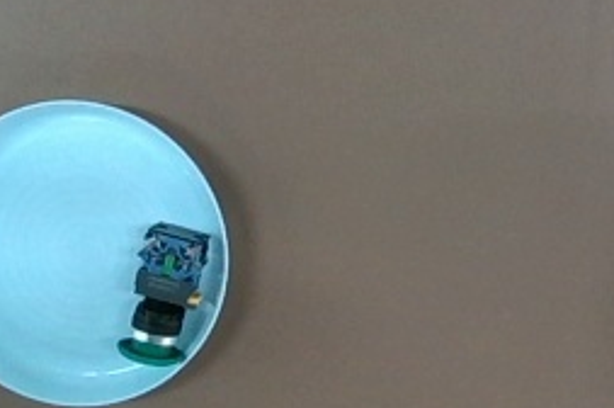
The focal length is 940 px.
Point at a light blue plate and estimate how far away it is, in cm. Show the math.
Location: (44, 205)
Endpoints: (74, 103), (74, 404)
Size in pixels = 404 − 103 = 301 px
True size ≈ 18.2 cm
Depth = focal length × true size ÷ size in pixels = 940 × 18.2 ÷ 301 = 56.8 cm
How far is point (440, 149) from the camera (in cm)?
55.8
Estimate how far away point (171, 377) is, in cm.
55.7
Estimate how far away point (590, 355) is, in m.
0.568
